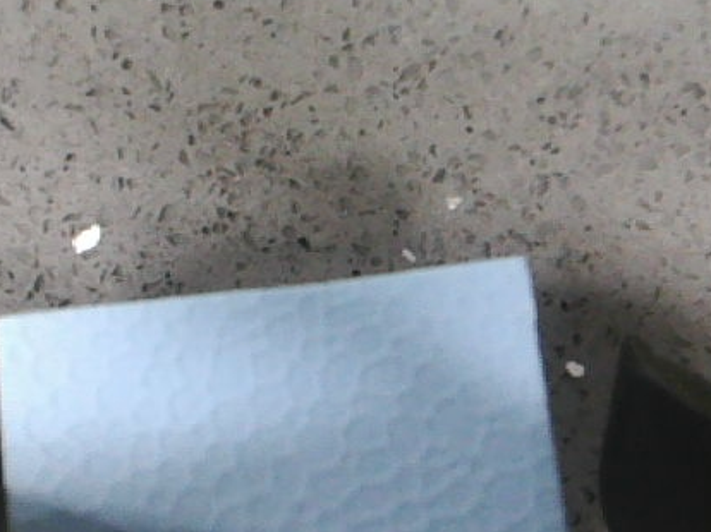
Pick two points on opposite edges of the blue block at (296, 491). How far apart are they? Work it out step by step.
True span ~ 5.8 cm
Opposite edges: (12, 524), (553, 463)
Span in pixels = sqrt((553 - 12)**2 + (524 - 463)**2) = 544 px
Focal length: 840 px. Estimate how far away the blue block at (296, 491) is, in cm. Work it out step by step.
Distance = focal length * true span / span in pixels = 840 * 5.8 / 544 = 9.0 cm
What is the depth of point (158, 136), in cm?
15.6
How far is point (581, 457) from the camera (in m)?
0.154
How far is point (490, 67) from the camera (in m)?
0.162
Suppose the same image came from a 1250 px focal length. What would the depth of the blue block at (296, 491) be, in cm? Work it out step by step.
Distance = focal length * true span / span in pixels = 1250 * 5.8 / 544 = 13.3 cm
